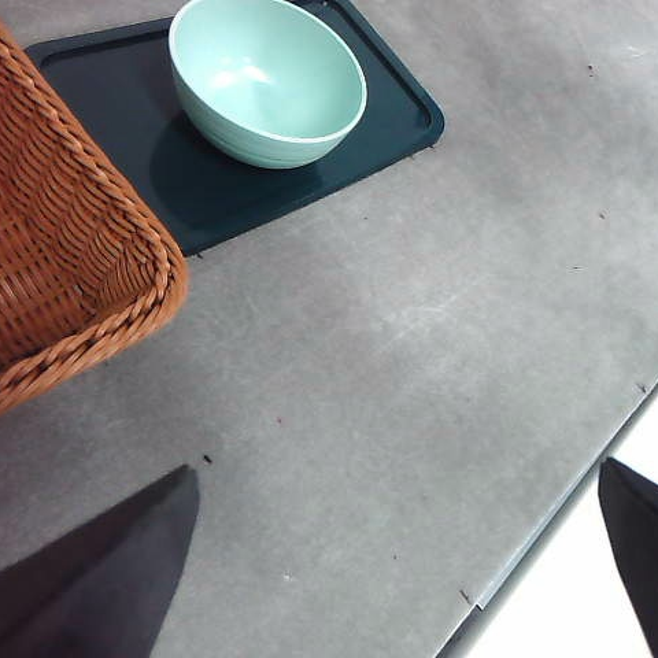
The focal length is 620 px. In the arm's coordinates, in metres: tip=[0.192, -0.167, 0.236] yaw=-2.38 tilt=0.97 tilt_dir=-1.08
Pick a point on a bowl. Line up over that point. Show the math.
Bowl: at (270, 82)
Spot straight below the gripper: (244, 623)
Gap right in the picture ≈ -0.029 m (measured in the arm's xy plane; from this camera angle, the point appears right of the landing spot)
Gap up in the picture ≈ 0.341 m
Picture right, in the arm's axes = (cos(yaw), sin(yaw)) = (cos(-2.38), sin(-2.38)) = (-0.724, -0.690)
Picture up, in the arm's axes = (-sin(yaw), cos(yaw)) = (0.690, -0.724)
Move = gap right × picture right + gap up × picture up = -0.029 × (-0.724, -0.690) + 0.341 × (0.690, -0.724) = (0.256, -0.227) m
New position = tip + move = (0.192, -0.167) + (0.256, -0.227) = (0.448, -0.394) m
Length of the move = √(0.256² + (-0.227)²) = 0.342 m
Lined up to begin with (within 0.02 m)? 0.342 ≥ 0.02, so no
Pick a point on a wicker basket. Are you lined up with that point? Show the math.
Wicker basket: at (78, 273)
Spot straight below the gripper: (244, 623)
Gap right in the picture ≈ -0.107 m
Gap up in the picture ≈ 0.156 m
Picture right, in the arm's axes = (cos(yaw), sin(yaw)) = (cos(-2.38), sin(-2.38)) = (-0.724, -0.690)
Picture up, in the arm's axes = (-sin(yaw), cos(yaw)) = (0.690, -0.724)
Move = gap right × picture right + gap up × picture up = -0.107 × (-0.724, -0.690) + 0.156 × (0.690, -0.724) = (0.185, -0.039) m
New position = tip + move = (0.192, -0.167) + (0.185, -0.039) = (0.377, -0.206) m
Length of the move = √(0.185² + (-0.039)²) = 0.189 m
Lined up (within 0.02 m)? 0.189 ≥ 0.02, so no
